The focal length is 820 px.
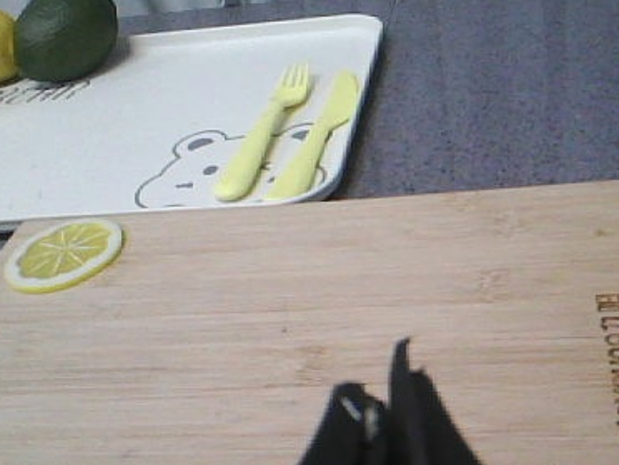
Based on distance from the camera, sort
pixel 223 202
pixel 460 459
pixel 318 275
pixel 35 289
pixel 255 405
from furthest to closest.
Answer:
pixel 223 202, pixel 35 289, pixel 318 275, pixel 255 405, pixel 460 459

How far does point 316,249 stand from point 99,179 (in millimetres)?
192

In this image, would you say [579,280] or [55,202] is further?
[55,202]

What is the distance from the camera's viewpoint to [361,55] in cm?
59.9

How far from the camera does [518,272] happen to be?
1.145 feet

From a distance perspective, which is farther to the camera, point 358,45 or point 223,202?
point 358,45

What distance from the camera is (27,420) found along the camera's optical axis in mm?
339

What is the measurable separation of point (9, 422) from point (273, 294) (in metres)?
0.118

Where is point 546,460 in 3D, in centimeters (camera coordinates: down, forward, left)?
(7.6, 26.9, -7.9)

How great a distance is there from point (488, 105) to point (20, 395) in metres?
0.318

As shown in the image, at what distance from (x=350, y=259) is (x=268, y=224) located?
5.6 cm

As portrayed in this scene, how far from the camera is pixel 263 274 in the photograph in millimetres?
386

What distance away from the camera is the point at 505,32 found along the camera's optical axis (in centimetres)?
59.8

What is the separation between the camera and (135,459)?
31.0 centimetres

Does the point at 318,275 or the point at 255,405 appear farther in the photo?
the point at 318,275

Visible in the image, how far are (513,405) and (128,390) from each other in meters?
0.154

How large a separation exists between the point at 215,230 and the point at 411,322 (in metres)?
0.131

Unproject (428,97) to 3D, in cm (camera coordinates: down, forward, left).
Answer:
(-8.9, 53.8, -7.9)

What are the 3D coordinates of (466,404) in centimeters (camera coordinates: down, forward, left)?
(6.2, 29.6, -5.7)

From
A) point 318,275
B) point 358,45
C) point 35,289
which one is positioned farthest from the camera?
point 358,45

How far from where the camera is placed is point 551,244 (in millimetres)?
360

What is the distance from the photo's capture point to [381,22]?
2.167ft

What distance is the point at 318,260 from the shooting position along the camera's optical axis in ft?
1.265
